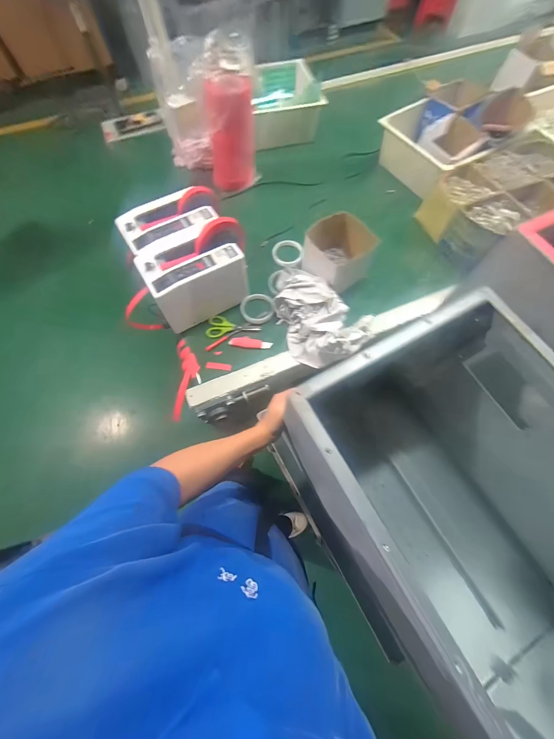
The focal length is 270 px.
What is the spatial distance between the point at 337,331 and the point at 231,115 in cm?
65.1

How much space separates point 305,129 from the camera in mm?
935

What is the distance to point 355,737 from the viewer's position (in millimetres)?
188

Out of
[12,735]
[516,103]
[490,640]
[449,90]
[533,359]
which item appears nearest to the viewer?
[12,735]

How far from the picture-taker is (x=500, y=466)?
0.600 metres

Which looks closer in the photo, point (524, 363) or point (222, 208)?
point (524, 363)

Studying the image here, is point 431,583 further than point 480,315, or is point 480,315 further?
point 431,583

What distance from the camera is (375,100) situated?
3.401 feet

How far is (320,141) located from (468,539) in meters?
1.254

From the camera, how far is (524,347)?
0.334 meters

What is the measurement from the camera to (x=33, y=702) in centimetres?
10.8

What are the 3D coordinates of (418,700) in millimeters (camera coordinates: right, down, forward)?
(223, 519, 420)

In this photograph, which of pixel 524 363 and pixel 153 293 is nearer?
pixel 524 363

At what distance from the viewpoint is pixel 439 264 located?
2.520ft

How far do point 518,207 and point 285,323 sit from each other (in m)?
0.648

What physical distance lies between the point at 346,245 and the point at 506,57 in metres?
1.088

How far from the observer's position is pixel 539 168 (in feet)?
2.514

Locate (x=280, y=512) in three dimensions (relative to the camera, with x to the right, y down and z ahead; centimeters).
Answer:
(1.3, 60.3, 113.1)

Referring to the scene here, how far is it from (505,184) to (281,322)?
0.678m

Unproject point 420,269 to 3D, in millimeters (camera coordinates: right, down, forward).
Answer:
(444, -307, 826)

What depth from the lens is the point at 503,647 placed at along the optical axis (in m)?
0.458

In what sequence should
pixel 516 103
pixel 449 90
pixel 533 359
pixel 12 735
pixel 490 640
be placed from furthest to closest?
pixel 449 90 > pixel 516 103 > pixel 490 640 > pixel 533 359 > pixel 12 735

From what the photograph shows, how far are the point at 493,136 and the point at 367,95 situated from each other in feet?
1.853
